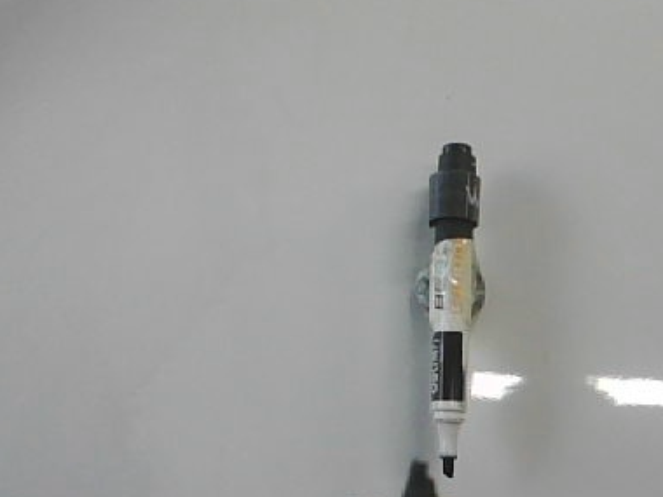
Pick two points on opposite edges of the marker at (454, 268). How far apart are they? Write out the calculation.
Real size ≈ 13.6 cm
Opposite edges: (451, 476), (456, 143)
Size in the image = √((456 - 451)² + (476 - 143)²) = 333 px
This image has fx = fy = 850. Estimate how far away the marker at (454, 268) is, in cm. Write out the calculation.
Depth = focal length × real size / size in the image = 850 × 13.6 / 333 = 34.7 cm
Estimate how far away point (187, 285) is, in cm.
37.3
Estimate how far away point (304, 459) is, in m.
0.364
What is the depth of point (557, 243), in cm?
37.2
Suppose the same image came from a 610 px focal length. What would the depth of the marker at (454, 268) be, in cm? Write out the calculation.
Depth = focal length × real size / size in the image = 610 × 13.6 / 333 = 24.9 cm
